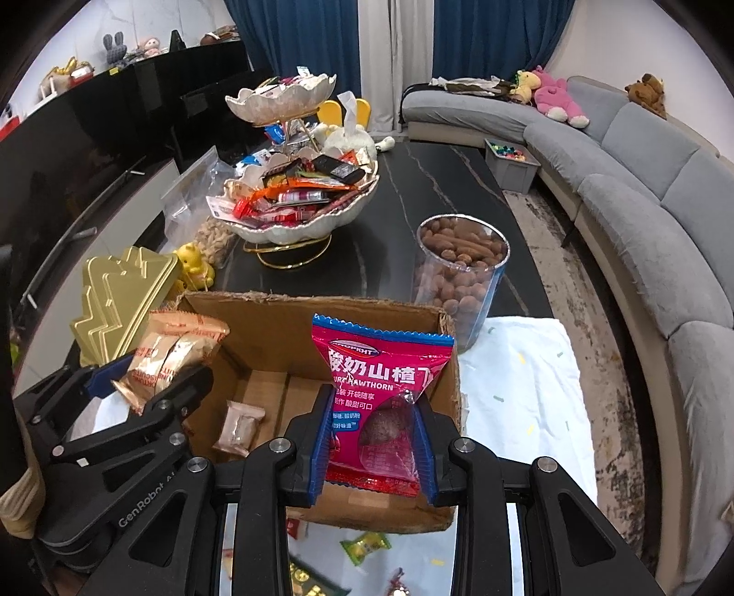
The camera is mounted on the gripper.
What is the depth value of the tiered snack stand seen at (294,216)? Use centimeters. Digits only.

38.4

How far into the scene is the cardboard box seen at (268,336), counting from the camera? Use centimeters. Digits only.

25.4

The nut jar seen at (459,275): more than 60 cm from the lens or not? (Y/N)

N

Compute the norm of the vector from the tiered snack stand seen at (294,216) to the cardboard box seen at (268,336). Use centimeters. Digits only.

21.0

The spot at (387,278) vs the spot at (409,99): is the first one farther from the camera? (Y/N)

N

